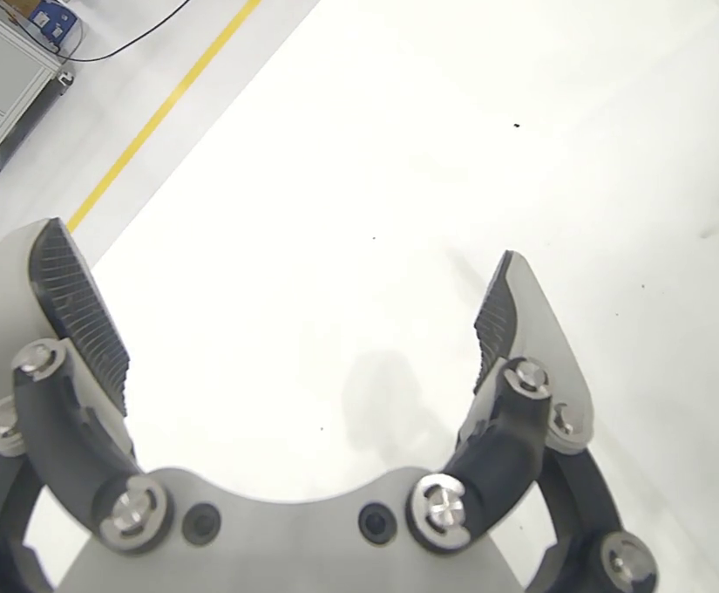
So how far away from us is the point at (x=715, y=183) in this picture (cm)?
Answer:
That's 20.5 cm.
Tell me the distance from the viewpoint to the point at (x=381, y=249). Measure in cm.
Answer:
Estimated at 27.0 cm.
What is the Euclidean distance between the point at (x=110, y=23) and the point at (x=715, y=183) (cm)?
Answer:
I get 342.5 cm.
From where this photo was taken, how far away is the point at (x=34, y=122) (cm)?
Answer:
Estimated at 249.9 cm.
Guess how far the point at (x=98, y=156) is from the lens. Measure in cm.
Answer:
Roughly 194.0 cm from the viewpoint.
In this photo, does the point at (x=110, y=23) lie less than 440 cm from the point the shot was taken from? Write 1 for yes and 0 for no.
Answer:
1
